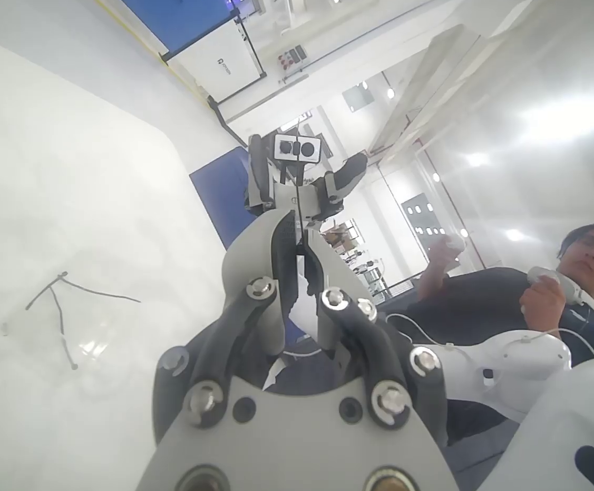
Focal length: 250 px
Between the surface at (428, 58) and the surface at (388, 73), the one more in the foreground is the surface at (428, 58).
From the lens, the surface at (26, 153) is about 1.0 ft away.
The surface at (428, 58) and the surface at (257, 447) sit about 19.8 ft from each other.
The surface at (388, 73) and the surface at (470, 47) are 5.6 ft apart.
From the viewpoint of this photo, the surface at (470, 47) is 12.5 ft away.
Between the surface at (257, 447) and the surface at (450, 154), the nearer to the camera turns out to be the surface at (257, 447).
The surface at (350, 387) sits 0.2 ft from the camera.
